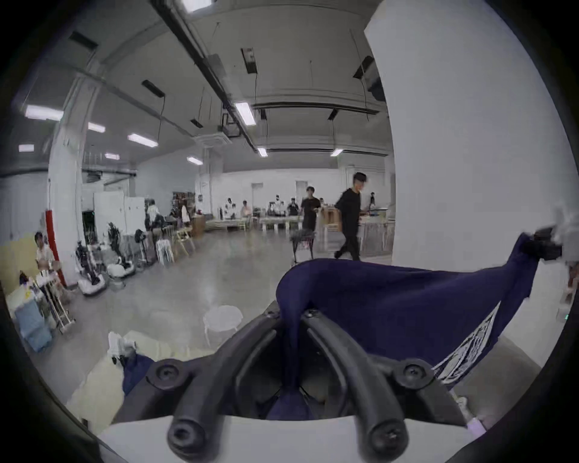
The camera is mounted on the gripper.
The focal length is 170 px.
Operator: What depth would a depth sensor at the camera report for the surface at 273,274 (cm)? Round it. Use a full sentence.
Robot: In camera coordinates, the surface at 273,274 has a depth of 301 centimetres.
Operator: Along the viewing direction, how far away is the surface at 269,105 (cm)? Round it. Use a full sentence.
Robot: By my estimate, the surface at 269,105 is 352 centimetres from the camera.
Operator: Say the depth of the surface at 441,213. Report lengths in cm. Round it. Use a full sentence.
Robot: The estimated depth of the surface at 441,213 from the camera is 66 centimetres.
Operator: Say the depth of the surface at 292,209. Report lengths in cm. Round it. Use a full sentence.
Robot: The image puts the surface at 292,209 at a depth of 688 centimetres.
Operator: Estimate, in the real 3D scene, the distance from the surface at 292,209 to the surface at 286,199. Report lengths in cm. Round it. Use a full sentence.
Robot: The actual distance between the surface at 292,209 and the surface at 286,199 is close to 49 centimetres.
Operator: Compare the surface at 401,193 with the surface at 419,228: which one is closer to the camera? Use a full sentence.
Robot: Between the surface at 401,193 and the surface at 419,228, the lens is nearest to the surface at 419,228.
